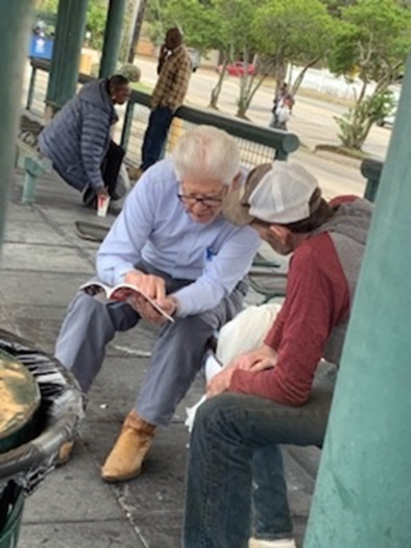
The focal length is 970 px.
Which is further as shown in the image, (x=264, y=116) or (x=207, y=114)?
(x=264, y=116)

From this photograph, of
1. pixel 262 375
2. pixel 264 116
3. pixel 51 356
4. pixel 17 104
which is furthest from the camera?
pixel 264 116

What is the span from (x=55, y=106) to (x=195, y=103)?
67.3 ft

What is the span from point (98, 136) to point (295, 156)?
15022 millimetres

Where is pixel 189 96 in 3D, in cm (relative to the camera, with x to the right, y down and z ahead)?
(-58, -636, 3478)

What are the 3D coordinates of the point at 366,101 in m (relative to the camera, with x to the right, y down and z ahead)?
(3.98, -4.26, 24.05)

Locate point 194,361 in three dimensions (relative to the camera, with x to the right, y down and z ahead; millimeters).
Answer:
(-43, 333, 3711)

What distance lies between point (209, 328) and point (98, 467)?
71cm

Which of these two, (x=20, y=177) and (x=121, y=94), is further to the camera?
(x=20, y=177)

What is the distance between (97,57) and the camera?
4106cm

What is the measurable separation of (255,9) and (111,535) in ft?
83.3

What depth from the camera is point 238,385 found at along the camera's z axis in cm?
299

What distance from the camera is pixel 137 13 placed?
2936cm

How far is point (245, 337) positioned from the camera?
337cm

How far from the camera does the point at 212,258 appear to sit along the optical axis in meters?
3.85

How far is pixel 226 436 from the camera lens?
2896 millimetres

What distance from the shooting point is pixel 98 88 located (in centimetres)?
829

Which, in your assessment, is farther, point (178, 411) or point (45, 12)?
point (45, 12)

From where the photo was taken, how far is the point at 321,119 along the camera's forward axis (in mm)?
36000

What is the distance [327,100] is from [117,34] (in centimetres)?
3648

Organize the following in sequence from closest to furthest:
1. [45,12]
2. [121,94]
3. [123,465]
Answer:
1. [123,465]
2. [121,94]
3. [45,12]

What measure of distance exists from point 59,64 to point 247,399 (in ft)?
32.3

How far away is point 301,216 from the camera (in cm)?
296
